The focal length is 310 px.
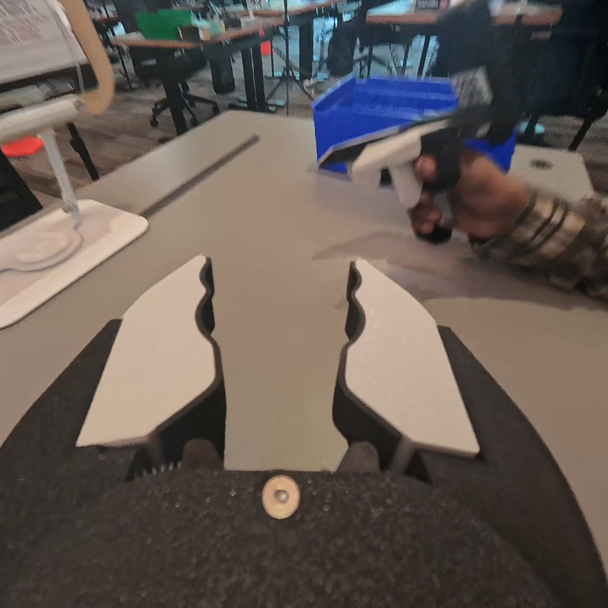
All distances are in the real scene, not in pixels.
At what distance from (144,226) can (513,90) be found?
1.460 feet

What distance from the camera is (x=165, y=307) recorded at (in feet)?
0.304

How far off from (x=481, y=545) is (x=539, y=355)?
307 millimetres

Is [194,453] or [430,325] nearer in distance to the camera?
[194,453]

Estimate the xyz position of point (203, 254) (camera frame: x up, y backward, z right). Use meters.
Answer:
(0.066, -0.386, -0.131)

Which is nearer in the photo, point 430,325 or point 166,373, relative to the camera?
point 166,373

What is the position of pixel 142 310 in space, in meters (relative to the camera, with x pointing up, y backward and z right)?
(-0.001, -0.090, -0.049)

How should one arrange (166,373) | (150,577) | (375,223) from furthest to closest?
(375,223) > (166,373) > (150,577)

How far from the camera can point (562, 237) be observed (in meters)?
0.305

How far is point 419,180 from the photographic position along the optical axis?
0.873ft

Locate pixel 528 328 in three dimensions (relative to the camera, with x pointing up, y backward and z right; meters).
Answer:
(-0.020, -0.316, 0.214)

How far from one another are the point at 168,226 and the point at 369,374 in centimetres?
42.5

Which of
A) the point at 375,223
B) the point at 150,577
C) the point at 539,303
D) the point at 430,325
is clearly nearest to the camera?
the point at 150,577

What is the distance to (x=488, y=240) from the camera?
1.090 ft

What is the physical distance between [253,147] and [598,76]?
1897 mm

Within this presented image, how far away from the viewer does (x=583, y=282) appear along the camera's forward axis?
336 mm

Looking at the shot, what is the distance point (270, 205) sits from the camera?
0.463 meters

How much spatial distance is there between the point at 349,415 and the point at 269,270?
30.4 centimetres

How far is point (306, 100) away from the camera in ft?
10.499

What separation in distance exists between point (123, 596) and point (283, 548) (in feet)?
0.069

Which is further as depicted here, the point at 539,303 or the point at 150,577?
the point at 539,303

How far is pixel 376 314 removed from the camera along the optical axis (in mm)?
97

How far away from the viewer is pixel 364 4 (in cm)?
305.0
